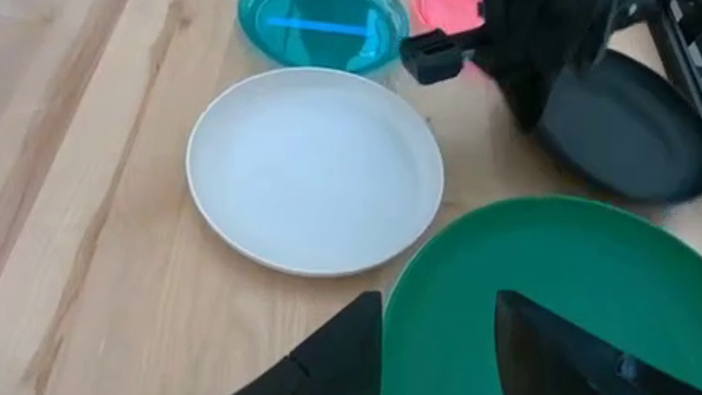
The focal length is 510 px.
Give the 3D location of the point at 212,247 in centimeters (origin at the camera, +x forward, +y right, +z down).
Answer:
(34.3, -9.1, 3.3)

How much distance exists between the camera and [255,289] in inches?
12.95

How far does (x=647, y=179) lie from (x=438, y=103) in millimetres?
192

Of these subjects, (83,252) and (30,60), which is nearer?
(83,252)

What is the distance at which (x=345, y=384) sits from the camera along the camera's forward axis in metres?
0.064

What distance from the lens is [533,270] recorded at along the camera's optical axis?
339 mm

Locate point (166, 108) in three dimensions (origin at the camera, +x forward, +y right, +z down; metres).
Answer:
(0.404, -0.140, -0.068)

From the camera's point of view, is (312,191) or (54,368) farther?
(312,191)

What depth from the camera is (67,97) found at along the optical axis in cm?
39.8

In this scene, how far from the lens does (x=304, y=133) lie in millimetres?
405

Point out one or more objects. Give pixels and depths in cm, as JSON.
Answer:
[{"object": "plate", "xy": [634, 128], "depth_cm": 45.7}]

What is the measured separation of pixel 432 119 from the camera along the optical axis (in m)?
0.435

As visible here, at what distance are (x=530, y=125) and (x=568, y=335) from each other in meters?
0.352

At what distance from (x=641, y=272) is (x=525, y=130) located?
142 millimetres

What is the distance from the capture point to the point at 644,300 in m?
0.330

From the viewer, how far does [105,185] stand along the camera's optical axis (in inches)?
14.13

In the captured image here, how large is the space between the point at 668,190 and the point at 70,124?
47.5cm
